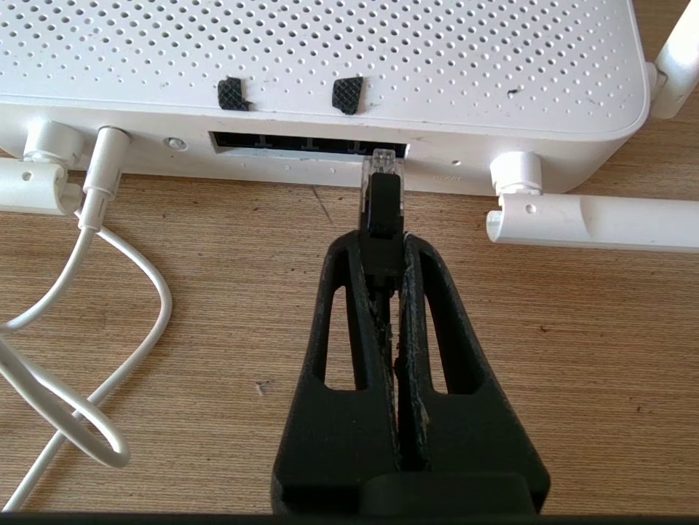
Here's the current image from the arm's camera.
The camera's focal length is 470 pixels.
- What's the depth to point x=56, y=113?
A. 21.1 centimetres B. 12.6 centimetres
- B. 12.6 centimetres
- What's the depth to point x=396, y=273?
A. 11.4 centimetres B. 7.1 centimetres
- A. 11.4 centimetres
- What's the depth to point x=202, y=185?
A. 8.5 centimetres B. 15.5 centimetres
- B. 15.5 centimetres
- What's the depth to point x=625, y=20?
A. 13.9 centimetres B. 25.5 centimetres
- A. 13.9 centimetres
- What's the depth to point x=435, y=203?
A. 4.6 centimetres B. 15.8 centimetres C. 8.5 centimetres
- B. 15.8 centimetres
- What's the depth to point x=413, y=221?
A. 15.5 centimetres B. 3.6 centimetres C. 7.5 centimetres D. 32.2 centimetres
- A. 15.5 centimetres
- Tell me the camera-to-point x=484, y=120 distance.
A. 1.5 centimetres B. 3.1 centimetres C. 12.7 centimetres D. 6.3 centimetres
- C. 12.7 centimetres
